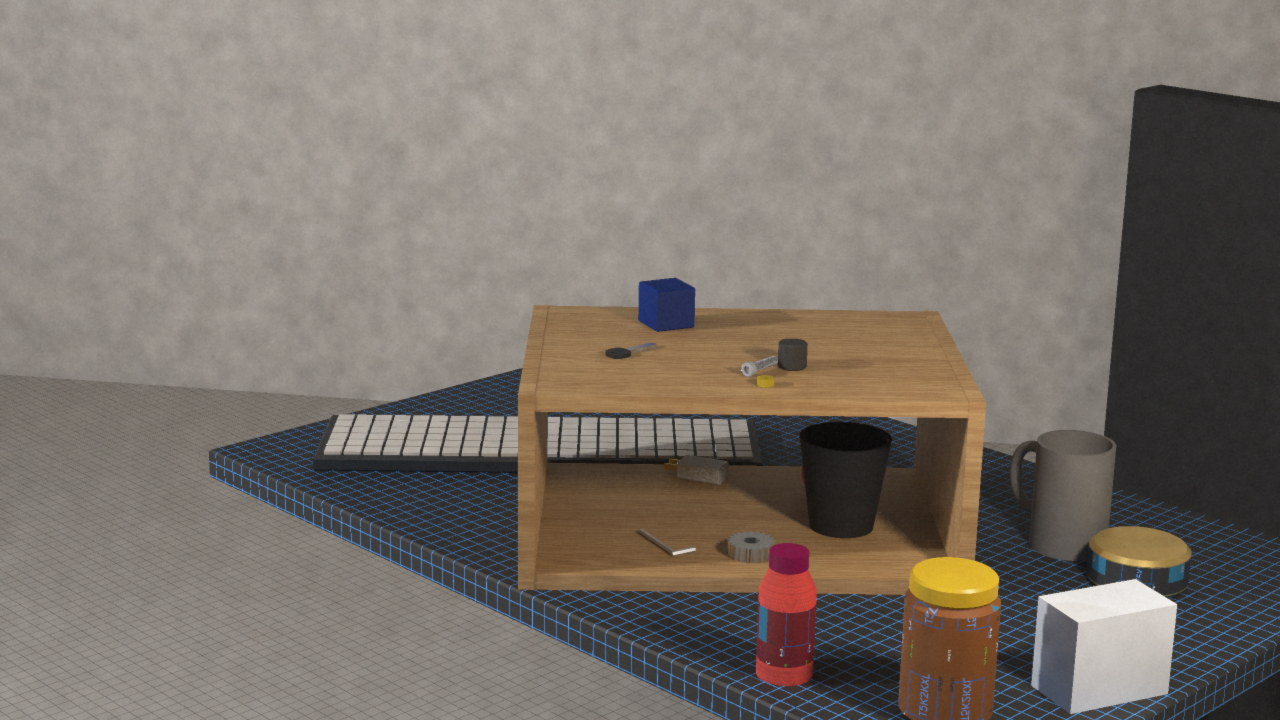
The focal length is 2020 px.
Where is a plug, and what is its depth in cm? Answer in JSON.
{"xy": [699, 469], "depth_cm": 189.3}
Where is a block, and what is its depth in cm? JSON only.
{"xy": [1103, 645], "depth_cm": 148.2}
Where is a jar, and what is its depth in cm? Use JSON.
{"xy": [949, 640], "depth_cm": 143.0}
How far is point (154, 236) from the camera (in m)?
4.679
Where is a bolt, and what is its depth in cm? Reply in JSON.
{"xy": [758, 365], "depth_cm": 169.9}
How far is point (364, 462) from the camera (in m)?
1.946
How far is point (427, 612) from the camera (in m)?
3.579
